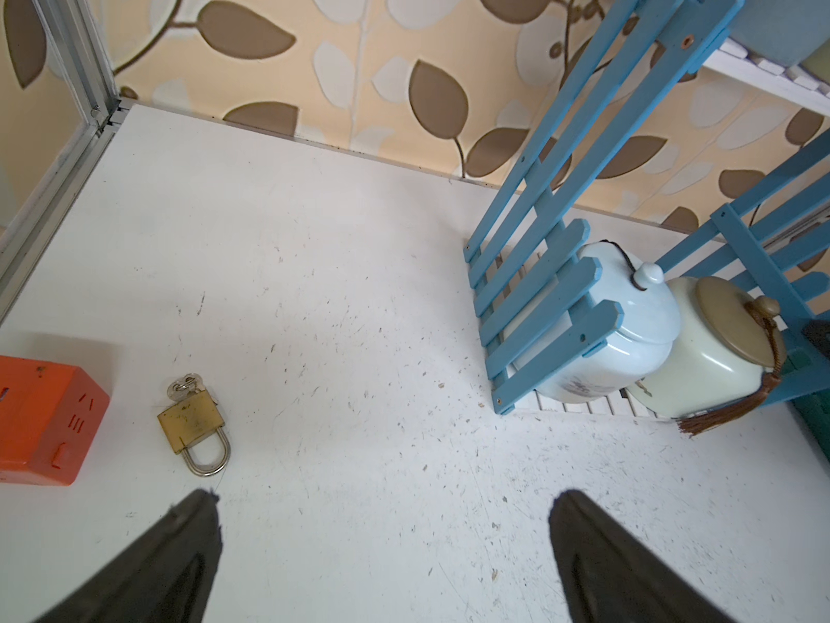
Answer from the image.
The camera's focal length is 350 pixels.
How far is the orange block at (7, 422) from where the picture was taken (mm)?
193 mm
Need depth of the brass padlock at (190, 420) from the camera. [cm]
26 cm
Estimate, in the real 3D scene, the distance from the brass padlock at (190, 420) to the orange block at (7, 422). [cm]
9 cm
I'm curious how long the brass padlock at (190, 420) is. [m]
0.08 m
